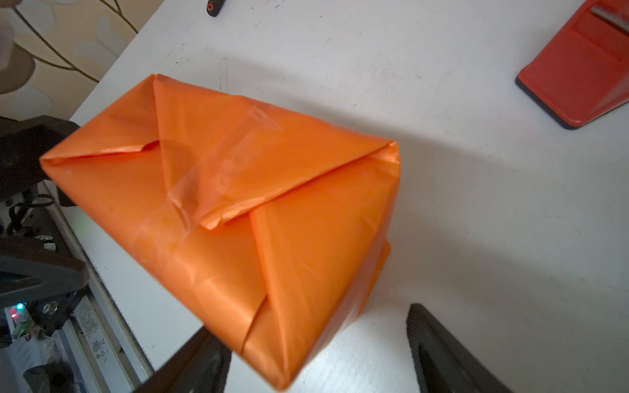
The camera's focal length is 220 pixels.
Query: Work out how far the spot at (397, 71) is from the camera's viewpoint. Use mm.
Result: 237 millimetres
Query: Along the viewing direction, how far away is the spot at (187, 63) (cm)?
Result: 36.6 centimetres
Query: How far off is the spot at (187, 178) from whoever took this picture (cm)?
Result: 8.2 centimetres
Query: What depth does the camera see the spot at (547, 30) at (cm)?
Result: 20.3 centimetres
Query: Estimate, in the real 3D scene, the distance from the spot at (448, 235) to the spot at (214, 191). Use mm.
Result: 174 millimetres
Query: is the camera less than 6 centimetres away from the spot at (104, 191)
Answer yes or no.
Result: no
